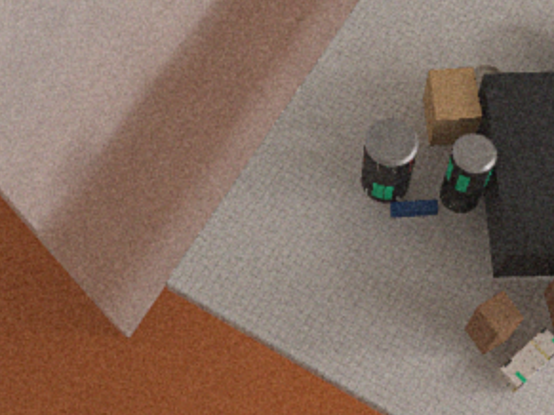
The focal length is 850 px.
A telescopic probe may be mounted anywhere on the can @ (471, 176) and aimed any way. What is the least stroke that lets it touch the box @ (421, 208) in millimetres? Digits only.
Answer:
8
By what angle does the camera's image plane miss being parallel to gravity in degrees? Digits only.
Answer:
67
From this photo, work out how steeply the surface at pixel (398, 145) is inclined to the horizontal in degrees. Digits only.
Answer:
0
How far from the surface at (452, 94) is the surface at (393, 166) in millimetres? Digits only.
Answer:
156
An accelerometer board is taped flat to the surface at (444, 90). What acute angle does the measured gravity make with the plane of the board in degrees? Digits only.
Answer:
90
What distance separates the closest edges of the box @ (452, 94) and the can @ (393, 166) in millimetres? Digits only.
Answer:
49
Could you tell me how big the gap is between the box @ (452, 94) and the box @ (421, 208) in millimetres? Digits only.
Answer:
87
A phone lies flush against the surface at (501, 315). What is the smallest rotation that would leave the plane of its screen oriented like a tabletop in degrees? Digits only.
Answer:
1
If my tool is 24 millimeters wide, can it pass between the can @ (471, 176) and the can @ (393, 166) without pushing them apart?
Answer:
Yep
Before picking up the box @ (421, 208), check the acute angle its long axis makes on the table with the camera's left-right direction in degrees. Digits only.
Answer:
3
